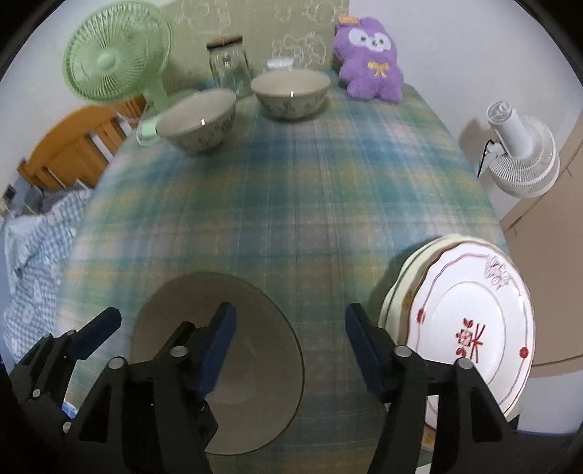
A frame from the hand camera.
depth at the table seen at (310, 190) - 26.1 centimetres
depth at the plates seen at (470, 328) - 15.1 centimetres
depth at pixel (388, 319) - 15.3 centimetres
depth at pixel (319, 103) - 28.9 centimetres
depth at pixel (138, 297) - 21.7 centimetres
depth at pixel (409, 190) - 25.3 centimetres
